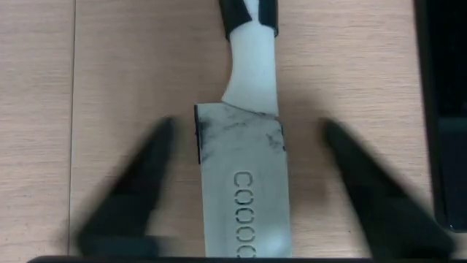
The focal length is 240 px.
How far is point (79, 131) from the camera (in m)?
0.144
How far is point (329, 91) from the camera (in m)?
0.150
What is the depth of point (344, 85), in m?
0.151
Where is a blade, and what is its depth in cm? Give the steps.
Pixel: (244, 168)
Endpoints: (202, 183), (286, 177)
Apparent span = sqrt((286 - 202)^2 + (183 - 177)^2) = 84 px
Real span: about 4.3 cm
Depth = focal length * real span / apparent span = 240 * 4.3 / 84 = 12.3 cm
